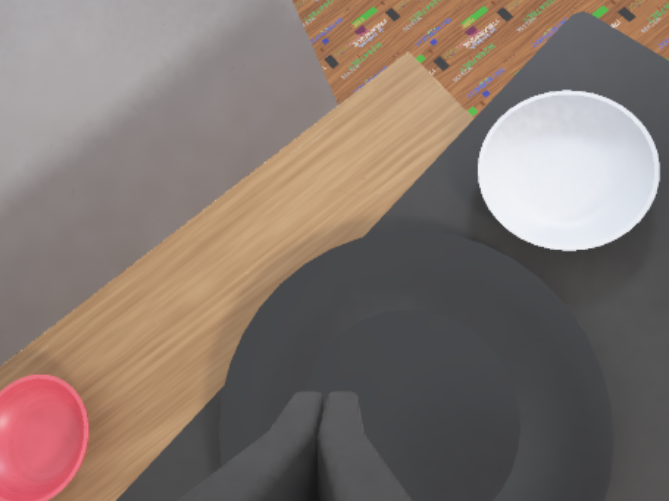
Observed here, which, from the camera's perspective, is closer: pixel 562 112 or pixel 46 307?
pixel 562 112

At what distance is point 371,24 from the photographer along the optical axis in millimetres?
1612

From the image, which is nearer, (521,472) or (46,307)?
(521,472)

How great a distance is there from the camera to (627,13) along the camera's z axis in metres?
1.458

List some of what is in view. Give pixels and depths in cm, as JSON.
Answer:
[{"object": "plate", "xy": [435, 375], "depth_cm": 40.1}, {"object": "bowl", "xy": [568, 171], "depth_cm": 42.0}]

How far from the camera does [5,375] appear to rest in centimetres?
47.9

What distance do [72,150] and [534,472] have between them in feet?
2.109

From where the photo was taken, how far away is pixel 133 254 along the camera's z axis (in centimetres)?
101.3

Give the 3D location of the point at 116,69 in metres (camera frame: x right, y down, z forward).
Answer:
(-0.245, -0.204, 0.711)

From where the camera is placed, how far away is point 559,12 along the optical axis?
1.500 meters

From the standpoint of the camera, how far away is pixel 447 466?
384mm

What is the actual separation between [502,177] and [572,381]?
14.3 cm

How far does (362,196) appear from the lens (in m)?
0.455

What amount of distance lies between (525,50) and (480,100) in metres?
0.169

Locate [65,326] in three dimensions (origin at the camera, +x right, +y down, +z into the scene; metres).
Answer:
(-0.204, 0.058, 0.480)

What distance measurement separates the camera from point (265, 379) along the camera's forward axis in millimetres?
419

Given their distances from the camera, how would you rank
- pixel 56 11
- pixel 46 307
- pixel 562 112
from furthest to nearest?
pixel 46 307
pixel 56 11
pixel 562 112

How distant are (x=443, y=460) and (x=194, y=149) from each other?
25.28 inches
